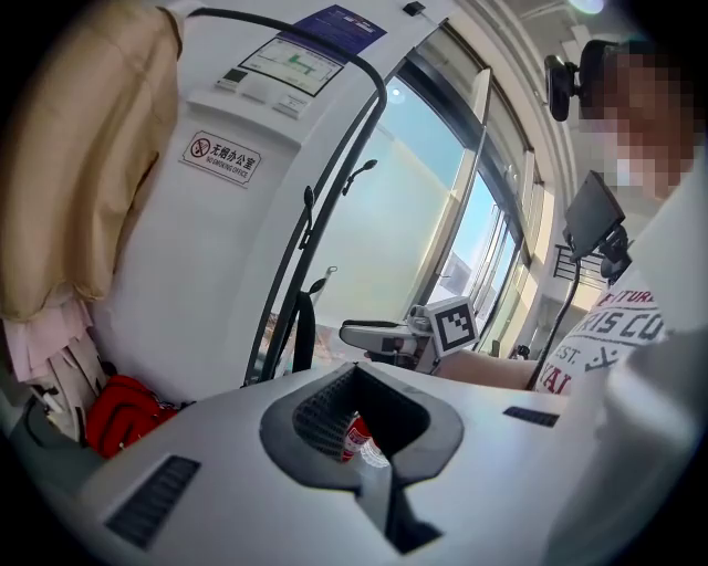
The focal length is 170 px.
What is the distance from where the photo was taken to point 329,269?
65.8 cm

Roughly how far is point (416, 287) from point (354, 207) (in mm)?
749

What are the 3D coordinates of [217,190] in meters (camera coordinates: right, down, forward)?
(-0.416, -0.278, 0.380)

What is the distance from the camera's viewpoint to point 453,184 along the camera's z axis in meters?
1.175

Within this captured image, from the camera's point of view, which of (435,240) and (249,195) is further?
(435,240)

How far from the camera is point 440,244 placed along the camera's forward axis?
1.158 metres

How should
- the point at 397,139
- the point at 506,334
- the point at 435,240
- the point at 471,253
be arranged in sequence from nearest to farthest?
the point at 397,139 → the point at 435,240 → the point at 471,253 → the point at 506,334

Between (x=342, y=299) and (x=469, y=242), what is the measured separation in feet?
4.262

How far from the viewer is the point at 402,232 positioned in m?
1.077

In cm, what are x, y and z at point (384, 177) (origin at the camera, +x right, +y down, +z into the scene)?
(17.9, -65.3, 92.5)

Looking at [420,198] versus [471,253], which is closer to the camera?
[420,198]

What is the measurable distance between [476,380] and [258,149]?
790 mm

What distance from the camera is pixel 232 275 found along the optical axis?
1.490 ft

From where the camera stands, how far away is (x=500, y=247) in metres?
1.603

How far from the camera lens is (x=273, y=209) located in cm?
44.2

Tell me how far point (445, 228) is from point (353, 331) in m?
1.250

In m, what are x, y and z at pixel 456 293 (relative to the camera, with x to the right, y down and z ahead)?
(0.970, 0.104, 1.464)

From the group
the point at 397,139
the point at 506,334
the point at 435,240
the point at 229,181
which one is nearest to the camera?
the point at 229,181

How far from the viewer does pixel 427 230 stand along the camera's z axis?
1166 mm

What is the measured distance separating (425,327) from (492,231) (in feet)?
6.691

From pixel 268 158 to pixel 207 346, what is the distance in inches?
26.60

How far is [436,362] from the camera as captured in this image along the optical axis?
0.647 feet

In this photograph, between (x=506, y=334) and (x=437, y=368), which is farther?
(x=506, y=334)
